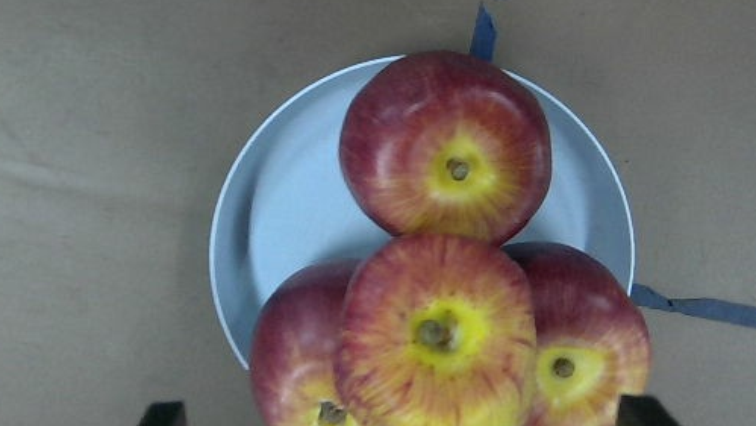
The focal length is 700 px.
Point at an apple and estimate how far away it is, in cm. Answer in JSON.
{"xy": [444, 141], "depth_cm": 23.7}
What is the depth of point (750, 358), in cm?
32.3
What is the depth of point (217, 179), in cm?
31.3
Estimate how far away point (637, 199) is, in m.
0.308
